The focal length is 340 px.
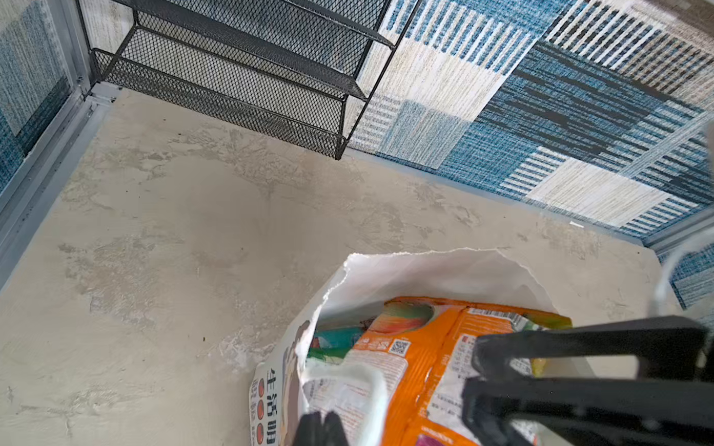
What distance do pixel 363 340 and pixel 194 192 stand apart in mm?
339

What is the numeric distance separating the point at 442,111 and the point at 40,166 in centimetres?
60.8

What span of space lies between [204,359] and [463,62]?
20.90 inches

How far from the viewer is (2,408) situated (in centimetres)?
27.6

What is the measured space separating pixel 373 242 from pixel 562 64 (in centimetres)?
37.5

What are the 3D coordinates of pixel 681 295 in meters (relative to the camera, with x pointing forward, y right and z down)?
(0.820, 0.692, 0.148)

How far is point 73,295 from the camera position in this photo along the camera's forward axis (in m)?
0.34

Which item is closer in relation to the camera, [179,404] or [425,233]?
[179,404]

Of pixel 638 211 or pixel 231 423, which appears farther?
pixel 638 211

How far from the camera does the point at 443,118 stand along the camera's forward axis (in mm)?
626

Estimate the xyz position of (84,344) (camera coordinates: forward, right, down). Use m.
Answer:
(0.326, -0.286, 0.119)

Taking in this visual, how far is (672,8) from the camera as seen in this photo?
50.3 centimetres

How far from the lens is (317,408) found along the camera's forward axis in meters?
0.22

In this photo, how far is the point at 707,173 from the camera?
725mm

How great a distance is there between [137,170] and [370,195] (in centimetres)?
35.6

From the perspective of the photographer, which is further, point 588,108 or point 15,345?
point 588,108

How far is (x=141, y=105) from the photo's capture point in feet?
1.66

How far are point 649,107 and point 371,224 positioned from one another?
48.4 cm

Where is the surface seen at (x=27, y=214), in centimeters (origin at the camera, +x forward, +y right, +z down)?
(37.4, -39.9, -0.9)

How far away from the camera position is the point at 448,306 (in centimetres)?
26.3

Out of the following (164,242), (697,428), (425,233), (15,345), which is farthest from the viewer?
(425,233)

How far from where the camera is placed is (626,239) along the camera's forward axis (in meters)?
0.84

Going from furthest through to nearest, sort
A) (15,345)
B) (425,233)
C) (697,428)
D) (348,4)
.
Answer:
(425,233) > (348,4) > (15,345) > (697,428)
